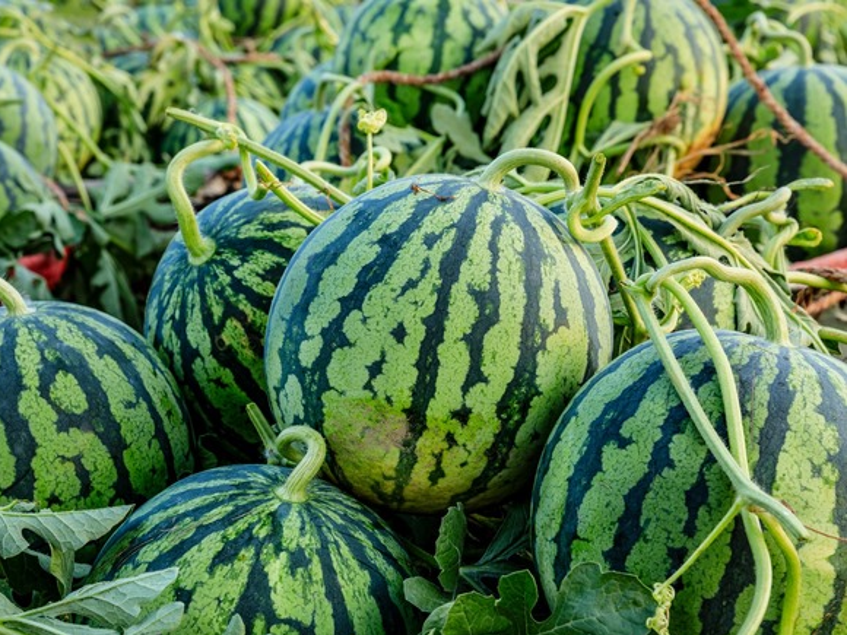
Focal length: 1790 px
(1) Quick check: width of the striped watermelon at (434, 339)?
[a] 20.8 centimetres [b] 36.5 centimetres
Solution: a
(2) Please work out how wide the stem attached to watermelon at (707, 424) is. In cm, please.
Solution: 0.8 centimetres
